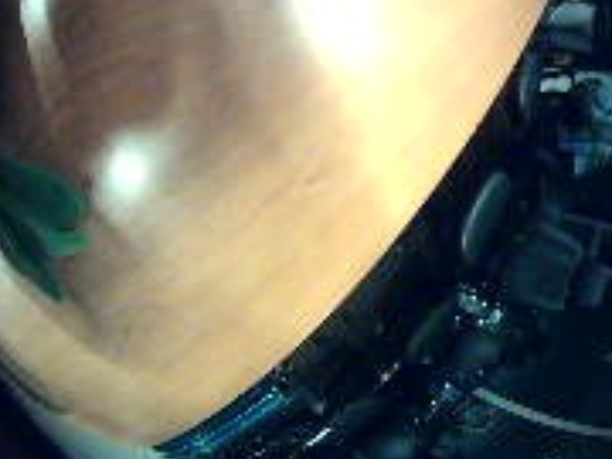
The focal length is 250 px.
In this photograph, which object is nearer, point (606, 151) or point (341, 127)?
point (341, 127)

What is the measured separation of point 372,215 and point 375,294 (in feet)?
5.457

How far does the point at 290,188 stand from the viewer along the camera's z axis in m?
0.165

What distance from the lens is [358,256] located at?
0.236 metres

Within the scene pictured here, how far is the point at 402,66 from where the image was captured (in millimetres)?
160

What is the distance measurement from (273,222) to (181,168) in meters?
0.066

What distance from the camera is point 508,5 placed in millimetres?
197

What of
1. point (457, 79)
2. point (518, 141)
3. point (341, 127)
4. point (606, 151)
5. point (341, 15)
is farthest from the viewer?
point (518, 141)

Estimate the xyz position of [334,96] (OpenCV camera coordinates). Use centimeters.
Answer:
(1.6, -8.3, 14.7)

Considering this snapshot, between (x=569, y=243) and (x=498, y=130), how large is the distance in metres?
1.202

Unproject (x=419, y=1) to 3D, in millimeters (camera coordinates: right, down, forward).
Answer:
(88, -183, 134)

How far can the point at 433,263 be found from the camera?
1910 millimetres

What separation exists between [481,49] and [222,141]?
0.318 metres

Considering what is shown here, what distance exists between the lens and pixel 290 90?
0.430 ft

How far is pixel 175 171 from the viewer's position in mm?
127

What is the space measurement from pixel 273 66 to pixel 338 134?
0.211 feet

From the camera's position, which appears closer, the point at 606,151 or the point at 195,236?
the point at 195,236

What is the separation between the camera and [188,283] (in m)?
0.162

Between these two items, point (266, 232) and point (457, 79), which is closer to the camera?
point (266, 232)

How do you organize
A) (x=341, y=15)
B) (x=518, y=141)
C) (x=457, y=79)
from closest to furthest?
(x=341, y=15), (x=457, y=79), (x=518, y=141)

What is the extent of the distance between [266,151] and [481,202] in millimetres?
1189

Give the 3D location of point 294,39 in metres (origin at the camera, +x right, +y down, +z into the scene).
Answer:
(-0.012, -0.102, 0.115)

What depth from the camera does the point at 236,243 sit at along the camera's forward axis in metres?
0.165
